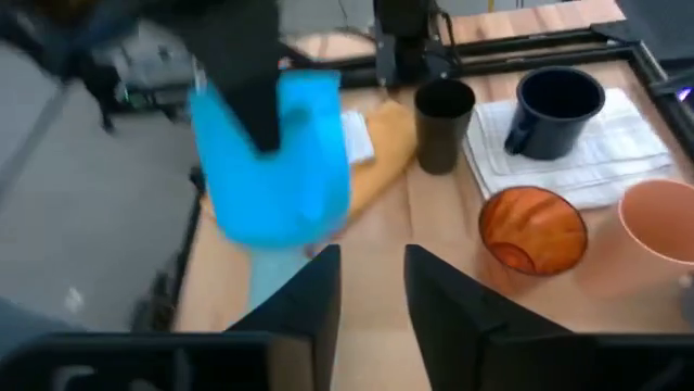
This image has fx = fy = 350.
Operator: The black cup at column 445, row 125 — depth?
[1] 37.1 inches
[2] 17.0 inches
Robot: 2
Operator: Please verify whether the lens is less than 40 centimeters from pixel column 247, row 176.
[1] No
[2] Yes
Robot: 2
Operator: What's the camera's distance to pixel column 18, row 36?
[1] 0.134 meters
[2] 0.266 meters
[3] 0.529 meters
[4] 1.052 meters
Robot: 3
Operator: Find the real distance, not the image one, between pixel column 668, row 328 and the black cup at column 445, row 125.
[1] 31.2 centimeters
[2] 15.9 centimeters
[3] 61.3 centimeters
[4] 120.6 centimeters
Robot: 1
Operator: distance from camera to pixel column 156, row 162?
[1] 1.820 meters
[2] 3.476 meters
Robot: 1
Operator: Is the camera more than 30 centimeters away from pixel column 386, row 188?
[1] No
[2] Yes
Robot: 2
